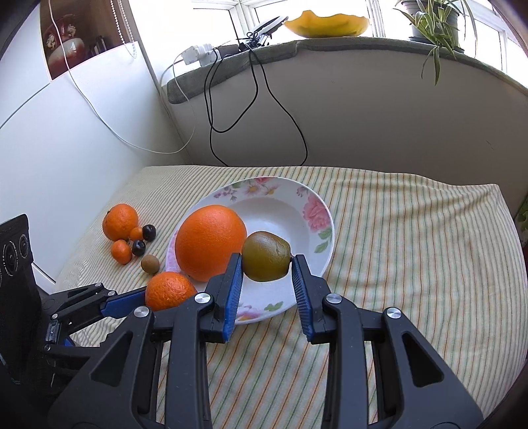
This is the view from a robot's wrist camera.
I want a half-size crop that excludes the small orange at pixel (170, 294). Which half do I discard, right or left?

left

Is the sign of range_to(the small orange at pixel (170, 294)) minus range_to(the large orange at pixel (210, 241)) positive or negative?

negative

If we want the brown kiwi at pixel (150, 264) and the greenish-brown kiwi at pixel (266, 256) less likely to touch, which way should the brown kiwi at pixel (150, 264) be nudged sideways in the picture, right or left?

left

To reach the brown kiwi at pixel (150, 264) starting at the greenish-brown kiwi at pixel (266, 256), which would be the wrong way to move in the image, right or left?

right

